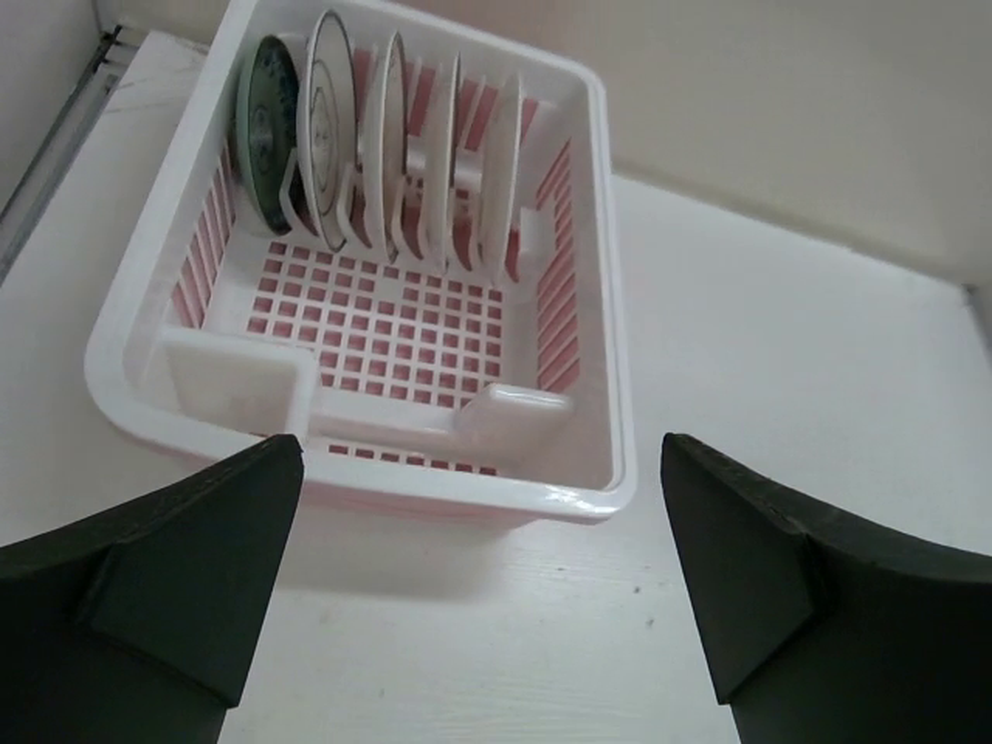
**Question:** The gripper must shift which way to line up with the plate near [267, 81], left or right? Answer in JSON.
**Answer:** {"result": "left"}

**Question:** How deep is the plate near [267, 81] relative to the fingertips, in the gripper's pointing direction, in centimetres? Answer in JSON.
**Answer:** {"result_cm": 37.2}

